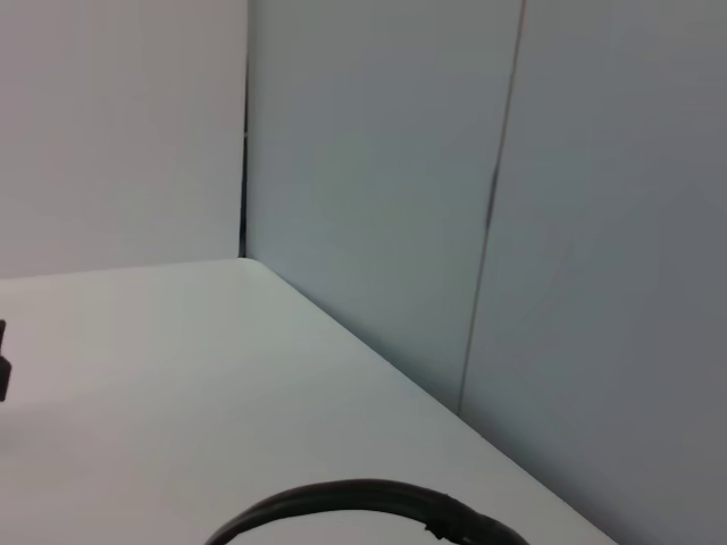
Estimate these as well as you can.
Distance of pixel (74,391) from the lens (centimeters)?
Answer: Around 53.7 centimeters
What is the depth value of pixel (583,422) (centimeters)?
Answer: Around 47.8 centimeters
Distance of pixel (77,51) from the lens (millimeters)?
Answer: Around 678 millimeters
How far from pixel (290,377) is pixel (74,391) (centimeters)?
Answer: Around 16.9 centimeters
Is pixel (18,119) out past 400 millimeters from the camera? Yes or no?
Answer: Yes
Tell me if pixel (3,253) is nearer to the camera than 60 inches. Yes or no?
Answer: Yes
